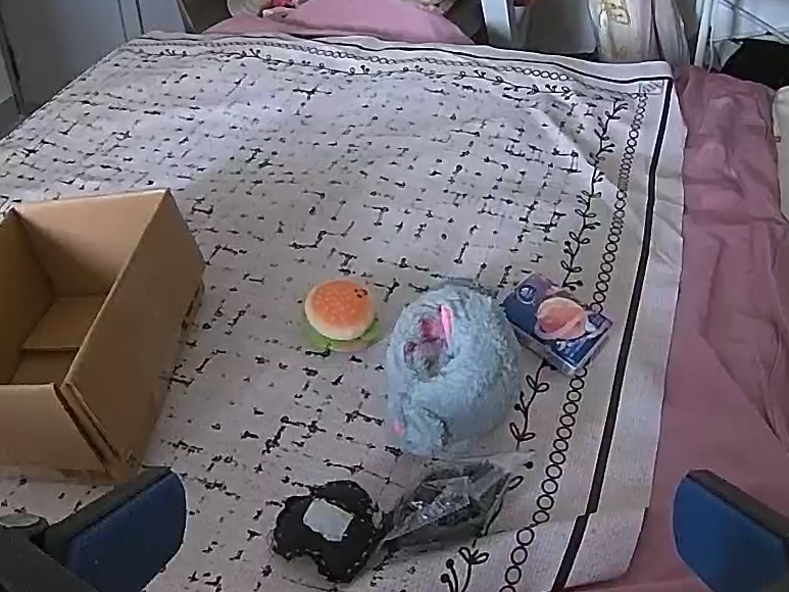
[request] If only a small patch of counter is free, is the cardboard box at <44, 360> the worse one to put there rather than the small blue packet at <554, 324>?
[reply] Yes.
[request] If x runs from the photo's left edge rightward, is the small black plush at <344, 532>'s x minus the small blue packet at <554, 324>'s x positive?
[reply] No.
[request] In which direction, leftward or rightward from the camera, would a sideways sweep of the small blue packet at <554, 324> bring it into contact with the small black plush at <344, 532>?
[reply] Leftward.
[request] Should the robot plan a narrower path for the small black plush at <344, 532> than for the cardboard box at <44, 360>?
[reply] Yes.
